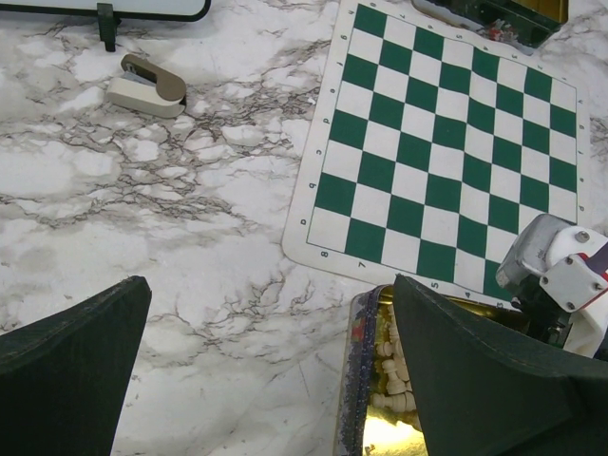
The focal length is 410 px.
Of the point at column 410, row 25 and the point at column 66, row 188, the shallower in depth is the point at column 66, row 188.
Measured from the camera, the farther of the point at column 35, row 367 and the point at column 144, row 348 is the point at column 144, row 348.
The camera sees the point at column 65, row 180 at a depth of 0.34 m.
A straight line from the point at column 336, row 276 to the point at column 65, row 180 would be 0.25 m long.
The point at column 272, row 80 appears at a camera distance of 0.42 m.
